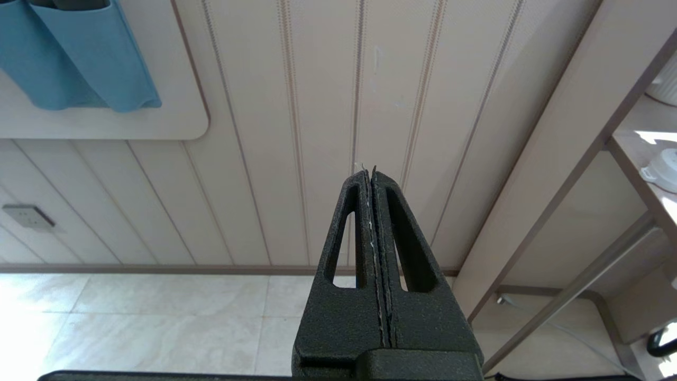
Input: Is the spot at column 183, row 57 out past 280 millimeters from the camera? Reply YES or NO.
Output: YES
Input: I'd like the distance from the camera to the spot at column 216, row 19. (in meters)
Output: 0.515
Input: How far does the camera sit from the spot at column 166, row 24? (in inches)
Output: 19.9
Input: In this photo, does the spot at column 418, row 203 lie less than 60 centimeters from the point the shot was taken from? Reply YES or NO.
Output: NO
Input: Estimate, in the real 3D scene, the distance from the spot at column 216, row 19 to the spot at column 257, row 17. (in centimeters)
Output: 6.3
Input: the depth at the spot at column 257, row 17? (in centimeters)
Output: 51.3
